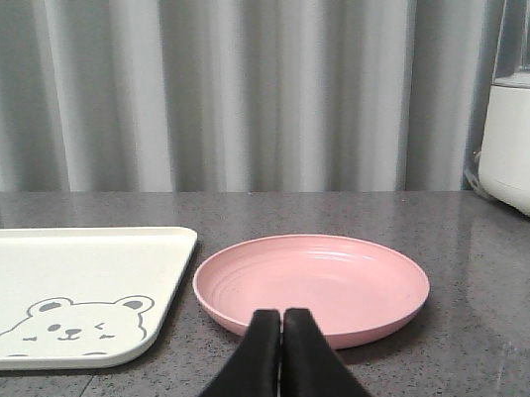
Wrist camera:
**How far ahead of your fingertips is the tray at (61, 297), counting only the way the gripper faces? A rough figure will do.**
That'd be 11 in.

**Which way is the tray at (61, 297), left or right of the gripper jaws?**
That's left.

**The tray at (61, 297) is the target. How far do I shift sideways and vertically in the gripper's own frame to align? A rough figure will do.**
You'd move 8 in left and 6 in down.

